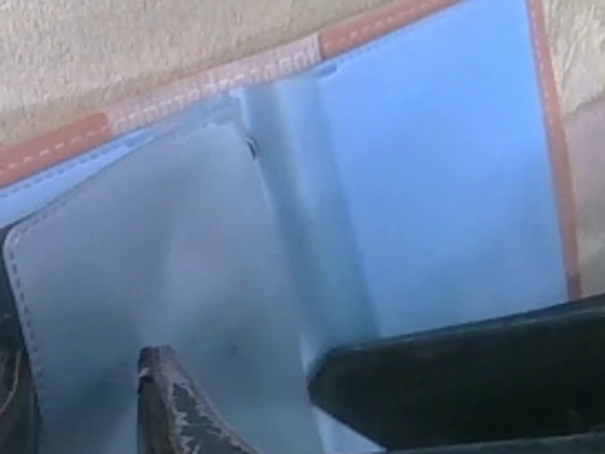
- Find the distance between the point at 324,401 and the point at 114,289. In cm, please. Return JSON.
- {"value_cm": 5.1}
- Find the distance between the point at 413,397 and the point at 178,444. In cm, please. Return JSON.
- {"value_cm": 9.3}
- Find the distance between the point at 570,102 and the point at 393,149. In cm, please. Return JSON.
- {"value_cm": 5.5}
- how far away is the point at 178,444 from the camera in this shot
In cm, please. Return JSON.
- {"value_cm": 9.9}
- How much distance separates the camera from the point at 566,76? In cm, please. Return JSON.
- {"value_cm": 22.7}
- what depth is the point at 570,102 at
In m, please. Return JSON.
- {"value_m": 0.229}
